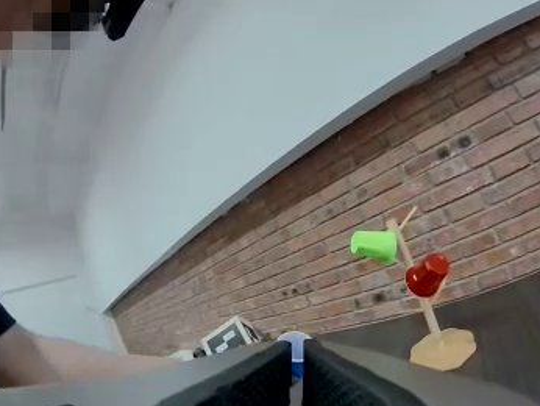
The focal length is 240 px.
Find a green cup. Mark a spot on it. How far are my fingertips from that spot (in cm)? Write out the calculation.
Where the fingertips would meet: pixel (283, 337), depth: about 10.7 cm
Green cup: pixel (376, 245), depth: about 46.5 cm
Forward = object depth - fingertip depth = 46.5 - 10.7 = 35.8 cm
Right of the fingertips: about 16.8 cm
Down from the fingertips: about -1.3 cm
Distance = sqrt(forward^2 + right^2 + down^2) = sqrt(35.8^2 + 16.8^2 + (-1.3)^2) = 39.6 cm
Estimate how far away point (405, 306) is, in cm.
75.9
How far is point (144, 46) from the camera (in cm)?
127.2
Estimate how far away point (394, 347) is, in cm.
59.9
